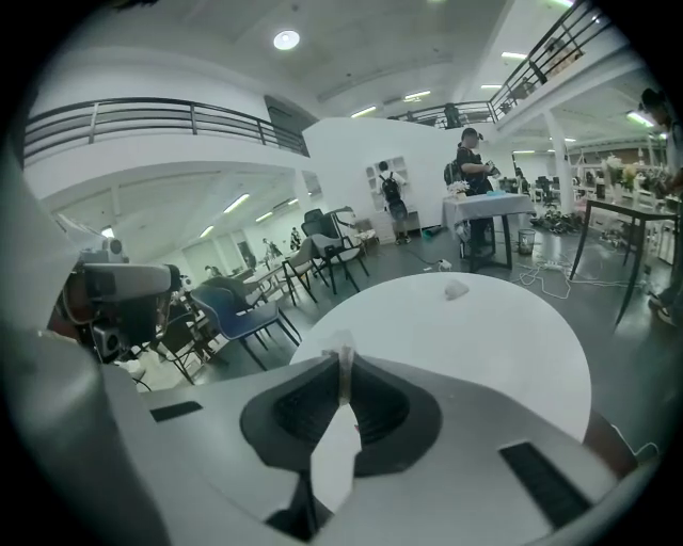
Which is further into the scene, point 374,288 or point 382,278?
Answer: point 382,278
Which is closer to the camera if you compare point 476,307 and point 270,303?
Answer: point 476,307
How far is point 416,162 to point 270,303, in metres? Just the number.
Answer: 4.30
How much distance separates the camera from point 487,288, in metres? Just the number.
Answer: 0.31
